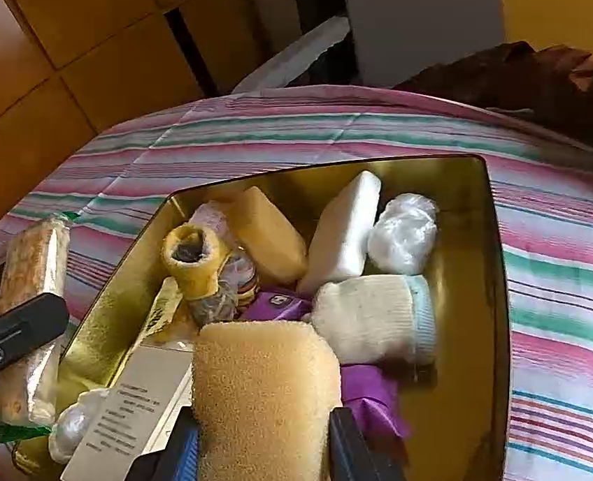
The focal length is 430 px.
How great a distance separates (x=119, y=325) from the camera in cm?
31.5

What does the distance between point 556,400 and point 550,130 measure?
10.69 inches

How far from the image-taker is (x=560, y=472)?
0.526ft

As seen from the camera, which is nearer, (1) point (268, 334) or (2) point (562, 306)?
(1) point (268, 334)

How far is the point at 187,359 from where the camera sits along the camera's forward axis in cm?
21.4

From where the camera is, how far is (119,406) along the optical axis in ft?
0.674

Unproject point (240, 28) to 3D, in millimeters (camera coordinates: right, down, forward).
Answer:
(-173, -720, 1312)

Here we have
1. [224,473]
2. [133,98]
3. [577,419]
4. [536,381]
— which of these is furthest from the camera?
[133,98]

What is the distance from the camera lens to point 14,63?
30.05 inches

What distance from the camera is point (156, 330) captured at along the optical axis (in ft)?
0.966

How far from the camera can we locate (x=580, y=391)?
18.8 cm

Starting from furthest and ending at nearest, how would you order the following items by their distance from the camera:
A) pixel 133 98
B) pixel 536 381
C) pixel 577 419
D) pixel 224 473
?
pixel 133 98 > pixel 536 381 > pixel 577 419 > pixel 224 473

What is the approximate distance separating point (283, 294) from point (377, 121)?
27.7cm

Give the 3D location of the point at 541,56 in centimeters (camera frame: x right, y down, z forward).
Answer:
(25.0, -19.7, 36.0)

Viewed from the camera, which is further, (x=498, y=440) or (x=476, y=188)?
(x=476, y=188)

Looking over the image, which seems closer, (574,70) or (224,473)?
(224,473)

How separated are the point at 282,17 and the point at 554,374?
4.726 feet

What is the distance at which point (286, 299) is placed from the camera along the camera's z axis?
0.265 meters

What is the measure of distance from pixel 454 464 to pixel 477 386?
47 mm

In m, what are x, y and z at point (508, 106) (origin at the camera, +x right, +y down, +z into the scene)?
(0.222, -0.147, 0.398)

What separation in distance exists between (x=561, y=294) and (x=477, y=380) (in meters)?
0.084

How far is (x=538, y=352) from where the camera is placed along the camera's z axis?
8.45 inches

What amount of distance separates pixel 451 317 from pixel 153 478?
0.219 meters
